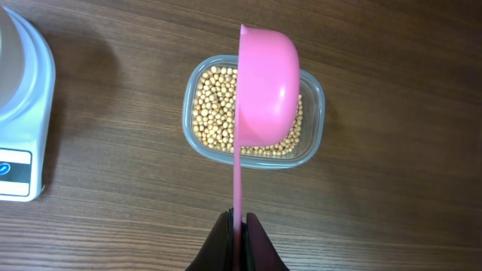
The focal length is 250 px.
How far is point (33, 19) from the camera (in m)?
0.299
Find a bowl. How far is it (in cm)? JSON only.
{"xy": [253, 161], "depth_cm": 27.8}
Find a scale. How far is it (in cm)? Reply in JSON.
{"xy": [27, 67], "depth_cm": 26.0}
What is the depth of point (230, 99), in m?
0.281
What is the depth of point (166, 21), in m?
0.327
